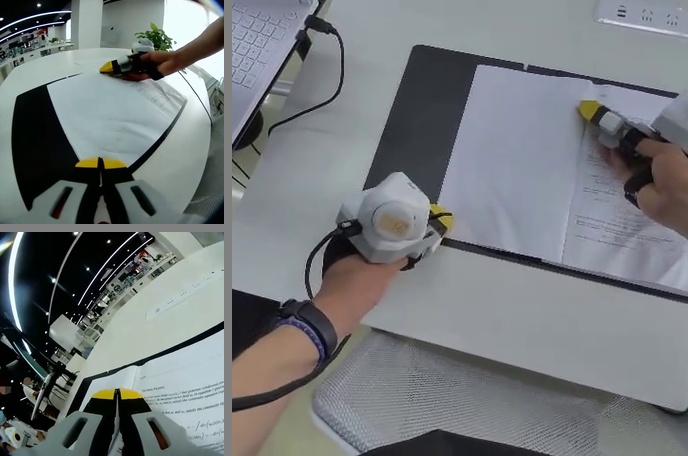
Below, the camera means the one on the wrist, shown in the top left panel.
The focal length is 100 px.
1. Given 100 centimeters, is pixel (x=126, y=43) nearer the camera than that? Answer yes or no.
No
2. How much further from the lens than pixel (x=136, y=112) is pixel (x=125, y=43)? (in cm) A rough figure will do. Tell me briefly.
Taking pixel (x=136, y=112) as the reference, pixel (x=125, y=43) is farther away by 224 centimeters.
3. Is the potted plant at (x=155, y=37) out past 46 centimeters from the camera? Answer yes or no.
Yes
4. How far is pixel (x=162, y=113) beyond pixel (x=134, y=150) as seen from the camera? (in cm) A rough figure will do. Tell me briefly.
Subtracting the depth of pixel (x=134, y=150) from that of pixel (x=162, y=113) gives 6 centimeters.
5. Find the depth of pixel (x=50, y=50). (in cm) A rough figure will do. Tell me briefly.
The camera is separated from pixel (x=50, y=50) by 311 centimeters.
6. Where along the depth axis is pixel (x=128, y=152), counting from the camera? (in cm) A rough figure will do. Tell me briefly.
In camera coordinates, pixel (x=128, y=152) has a depth of 13 centimeters.
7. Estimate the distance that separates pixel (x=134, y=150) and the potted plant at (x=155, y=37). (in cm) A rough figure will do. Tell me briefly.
A string stretched from pixel (x=134, y=150) to the potted plant at (x=155, y=37) would measure 96 centimeters.
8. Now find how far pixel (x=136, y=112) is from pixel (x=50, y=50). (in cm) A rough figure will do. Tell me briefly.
The distance of pixel (x=50, y=50) from pixel (x=136, y=112) is about 487 centimeters.
